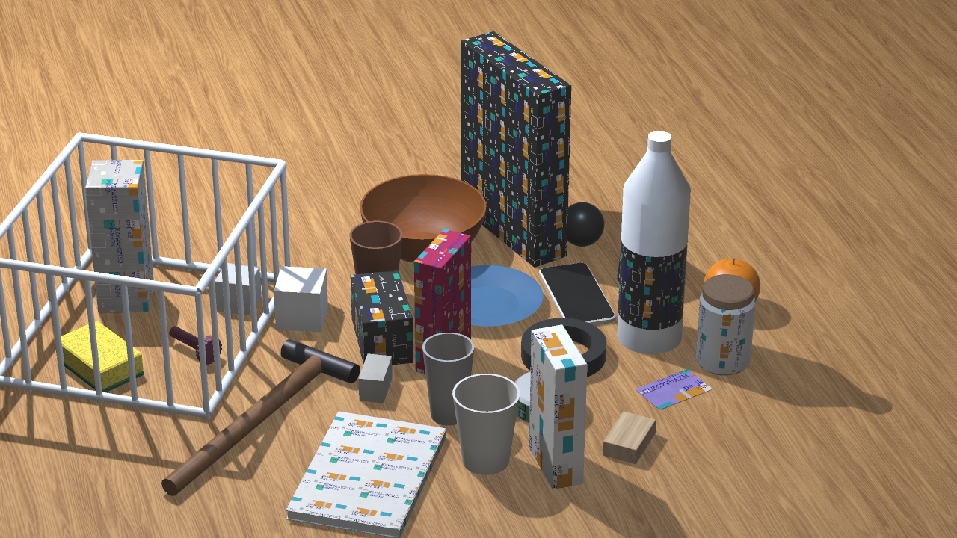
**Question:** i need the depth for the block at (300,299)
1. 10.2 feet 2. 5.5 feet
**Answer:** 1

**Question:** does the camera sit more than 4 feet from the book at (367,474)
1. No 2. Yes
**Answer:** 2

**Question:** Can you tell how far pixel (471,391) is from the camera?
1. 9.4 feet 2. 6.1 feet
**Answer:** 1

**Question:** Report the depth value at the cup at (486,421).
1. 9.2 feet 2. 19.6 feet 3. 4.3 feet
**Answer:** 1

**Question:** Measure the book at (367,474) to the block at (300,299), straight line.
1. 2.0 feet 2. 0.4 feet 3. 0.7 feet 4. 1.2 feet
**Answer:** 4

**Question:** Does pixel (608,144) appear closer to the camera than the bottle at (653,251) in this picture?
1. Yes 2. No
**Answer:** 2

**Question:** What distance is pixel (186,476) from the camera at?
1. 9.3 feet 2. 19.0 feet
**Answer:** 1

**Question:** Estimate the distance between the camera and pixel (439,37).
1. 23.9 feet 2. 12.7 feet
**Answer:** 2

